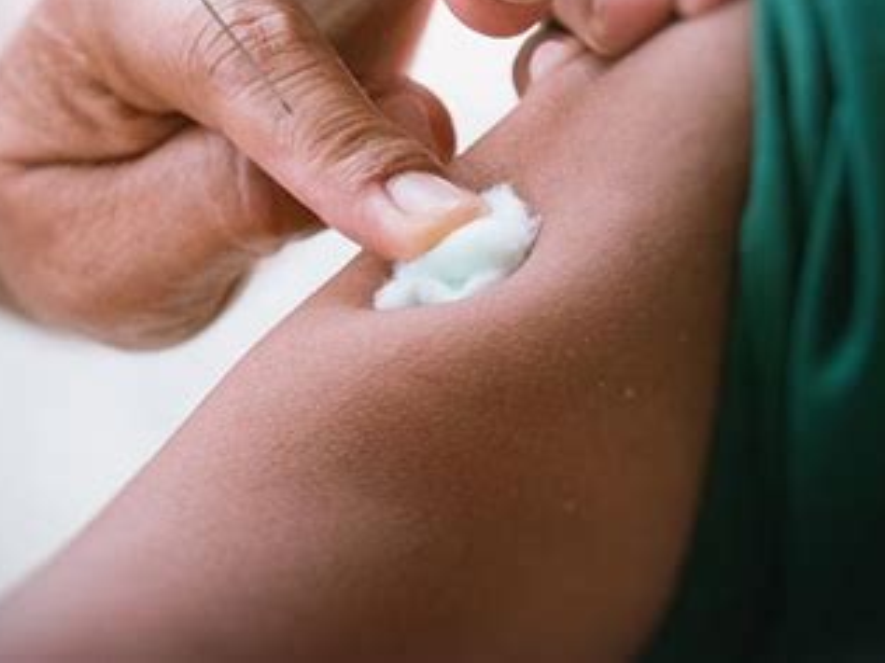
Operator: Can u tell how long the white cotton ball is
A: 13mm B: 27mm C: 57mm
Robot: B
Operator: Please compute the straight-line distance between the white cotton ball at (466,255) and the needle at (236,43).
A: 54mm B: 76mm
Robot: A
